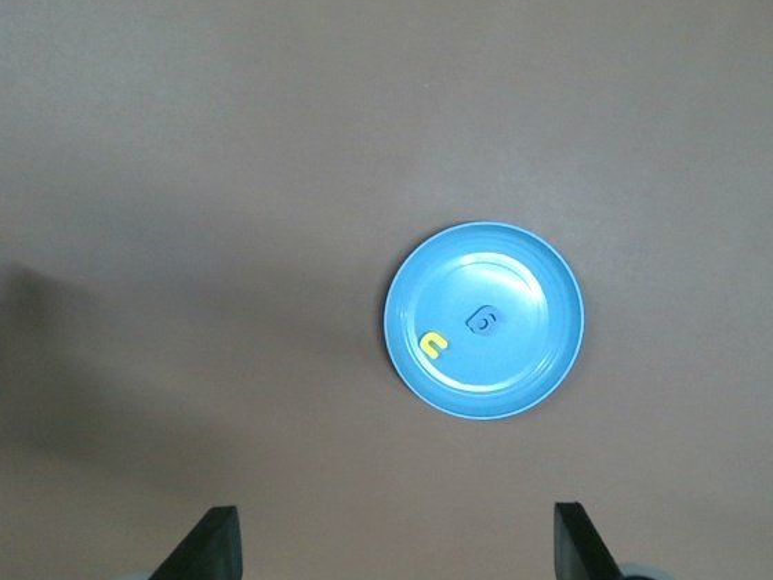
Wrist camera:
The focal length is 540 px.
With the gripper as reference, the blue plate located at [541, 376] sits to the right.
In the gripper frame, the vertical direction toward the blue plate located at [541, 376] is down.
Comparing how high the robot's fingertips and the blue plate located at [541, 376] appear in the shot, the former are lower.
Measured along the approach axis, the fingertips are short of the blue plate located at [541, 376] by 14.8 inches.
